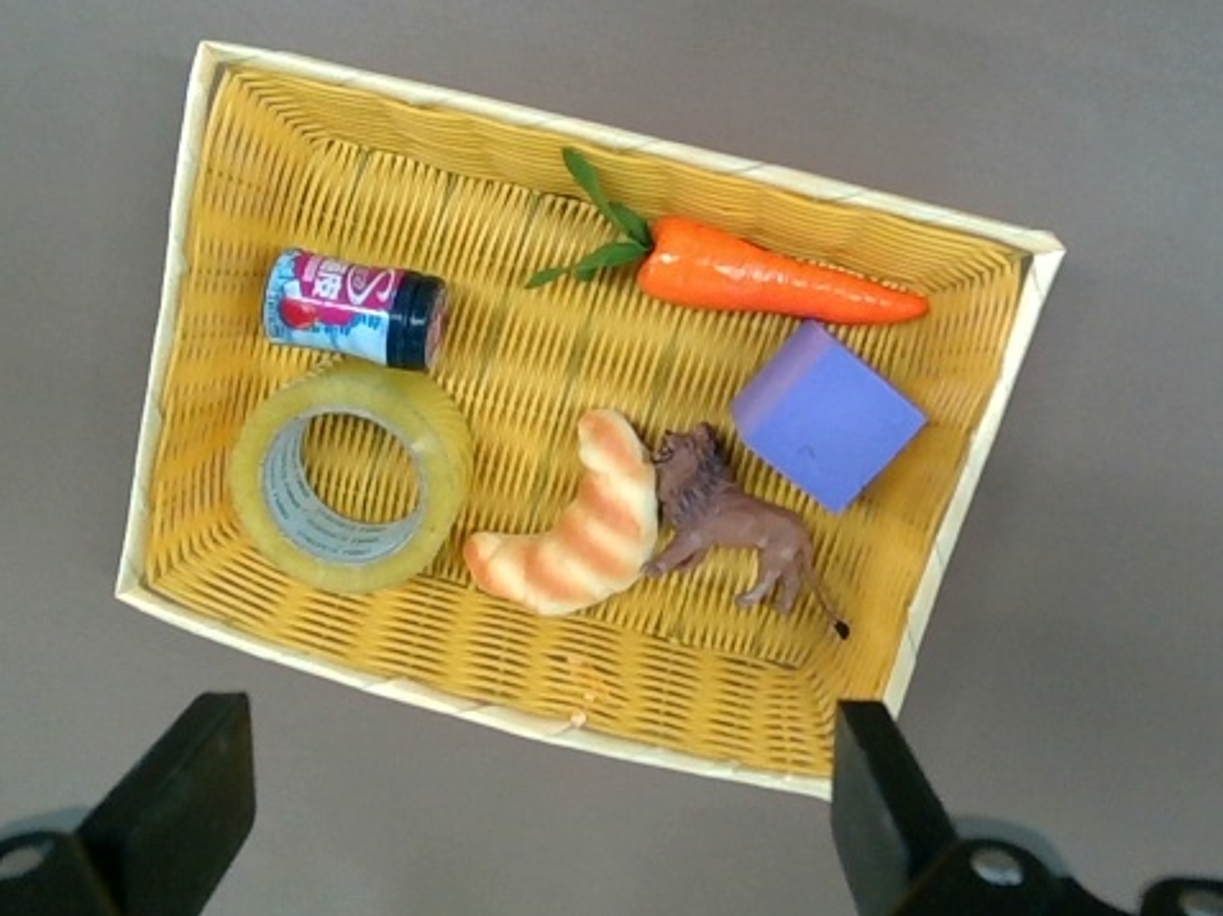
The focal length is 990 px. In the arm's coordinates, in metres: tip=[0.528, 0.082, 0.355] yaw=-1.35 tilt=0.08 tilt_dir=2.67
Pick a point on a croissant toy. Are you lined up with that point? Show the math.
Croissant toy: at (564, 569)
Going straight down, the gripper lands at: (625, 356)
Offset right in the picture ≈ -0.031 m
Offset up in the picture ≈ -0.102 m
Picture right, in the arm's axes = (cos(yaw), sin(yaw)) = (cos(-1.35), sin(-1.35)) = (0.219, -0.976)
Picture up, in the arm's axes = (-sin(yaw), cos(yaw)) = (0.976, 0.219)
Move = offset right × picture right + offset up × picture up = -0.031 × (0.219, -0.976) + (-0.102) × (0.976, 0.219) = (-0.106, 0.008) m
New position = tip + move = (0.528, 0.082) + (-0.106, 0.008) = (0.422, 0.090) m
Length of the move = √((-0.106)² + 0.008²) = 0.106 m
Lined up (within 0.02 m)? 0.106 ≥ 0.02, so no
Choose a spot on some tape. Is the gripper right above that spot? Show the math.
Tape: at (336, 551)
Going straight down, the gripper lands at: (625, 356)
Offset right in the picture ≈ -0.146 m
Offset up in the picture ≈ -0.092 m
Picture right, in the arm's axes = (cos(yaw), sin(yaw)) = (cos(-1.35), sin(-1.35)) = (0.219, -0.976)
Picture up, in the arm's axes = (-sin(yaw), cos(yaw)) = (0.976, 0.219)
Move = offset right × picture right + offset up × picture up = -0.146 × (0.219, -0.976) + (-0.092) × (0.976, 0.219) = (-0.122, 0.122) m
New position = tip + move = (0.528, 0.082) + (-0.122, 0.122) = (0.406, 0.204) m
Length of the move = √((-0.122)² + 0.122²) = 0.173 m
Lined up (within 0.02 m)? 0.173 ≥ 0.02, so no
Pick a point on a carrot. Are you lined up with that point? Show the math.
Carrot: at (694, 267)
Going straight down, the gripper lands at: (625, 356)
Offset right in the picture ≈ 0.034 m
Offset up in the picture ≈ 0.049 m
Picture right, in the arm's axes = (cos(yaw), sin(yaw)) = (cos(-1.35), sin(-1.35)) = (0.219, -0.976)
Picture up, in the arm's axes = (-sin(yaw), cos(yaw)) = (0.976, 0.219)
Move = offset right × picture right + offset up × picture up = 0.034 × (0.219, -0.976) + 0.049 × (0.976, 0.219) = (0.055, -0.022) m
New position = tip + move = (0.528, 0.082) + (0.055, -0.022) = (0.583, 0.060) m
Length of the move = √(0.055² + (-0.022)²) = 0.059 m
Lined up (within 0.02 m)? 0.059 ≥ 0.02, so no
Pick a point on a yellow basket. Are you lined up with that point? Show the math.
Yellow basket: at (364, 167)
Going straight down, the gripper lands at: (625, 356)
Offset right in the picture ≈ -0.130 m
Offset up in the picture ≈ 0.098 m
Picture right, in the arm's axes = (cos(yaw), sin(yaw)) = (cos(-1.35), sin(-1.35)) = (0.219, -0.976)
Picture up, in the arm's axes = (-sin(yaw), cos(yaw)) = (0.976, 0.219)
Move = offset right × picture right + offset up × picture up = -0.130 × (0.219, -0.976) + 0.098 × (0.976, 0.219) = (0.067, 0.148) m
New position = tip + move = (0.528, 0.082) + (0.067, 0.148) = (0.595, 0.230) m
Length of the move = √(0.067² + 0.148²) = 0.162 m
Lined up (within 0.02 m)? 0.162 ≥ 0.02, so no
